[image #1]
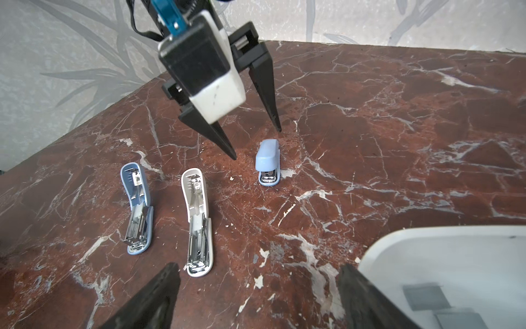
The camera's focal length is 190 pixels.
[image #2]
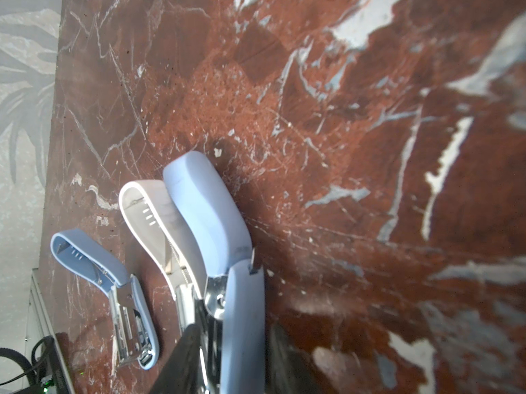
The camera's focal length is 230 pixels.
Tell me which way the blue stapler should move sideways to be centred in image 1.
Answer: right
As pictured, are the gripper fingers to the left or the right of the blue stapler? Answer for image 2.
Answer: right
